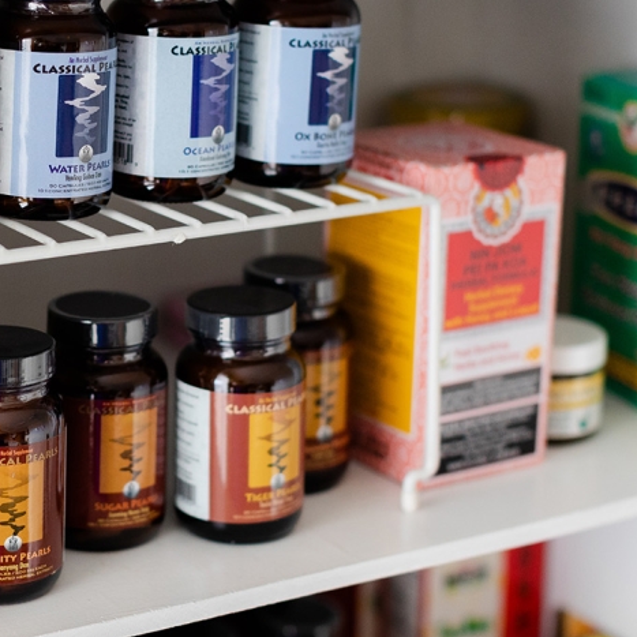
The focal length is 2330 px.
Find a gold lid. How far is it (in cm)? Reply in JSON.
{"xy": [464, 107], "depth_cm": 102.3}
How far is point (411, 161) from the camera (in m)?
0.89
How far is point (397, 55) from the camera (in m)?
1.05
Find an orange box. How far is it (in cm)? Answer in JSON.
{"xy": [475, 300], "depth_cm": 90.1}
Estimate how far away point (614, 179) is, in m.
0.97
